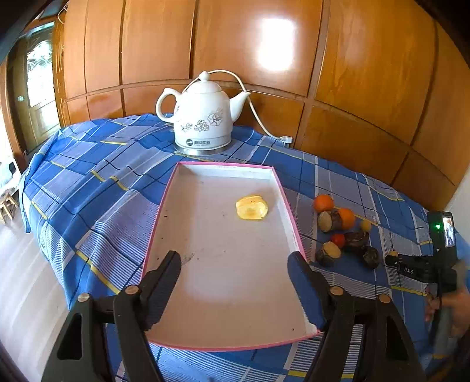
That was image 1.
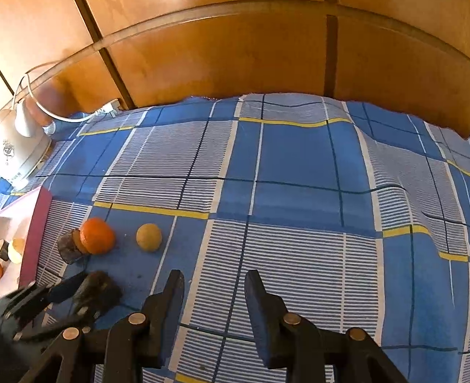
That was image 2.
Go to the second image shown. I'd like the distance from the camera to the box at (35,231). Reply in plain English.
I'd say 22.0 cm.
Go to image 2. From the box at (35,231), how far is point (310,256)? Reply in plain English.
Close to 35.3 cm.
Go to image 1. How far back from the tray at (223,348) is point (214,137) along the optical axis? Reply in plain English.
It's 27.3 cm deeper.
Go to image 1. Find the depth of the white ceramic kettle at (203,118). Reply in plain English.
36.1 cm or so.
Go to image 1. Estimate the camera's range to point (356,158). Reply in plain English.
Looks like 47.4 cm.
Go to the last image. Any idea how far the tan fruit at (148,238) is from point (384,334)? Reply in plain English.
I get 24.0 cm.
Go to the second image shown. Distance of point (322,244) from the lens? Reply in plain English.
Depth: 19.3 cm.
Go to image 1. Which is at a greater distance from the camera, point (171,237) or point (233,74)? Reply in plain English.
It's point (233,74).
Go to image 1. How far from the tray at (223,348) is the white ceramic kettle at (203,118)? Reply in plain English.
Just about 40.3 cm.
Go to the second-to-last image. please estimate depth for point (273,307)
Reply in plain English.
That's 18.6 cm.
